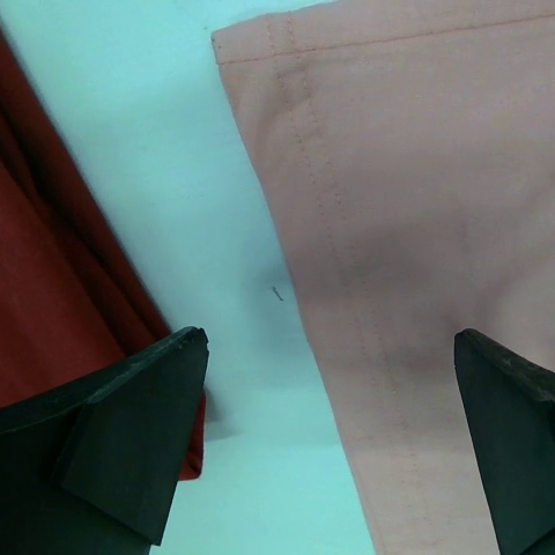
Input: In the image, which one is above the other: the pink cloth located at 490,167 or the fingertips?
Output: The pink cloth located at 490,167
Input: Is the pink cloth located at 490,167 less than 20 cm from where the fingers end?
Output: Yes
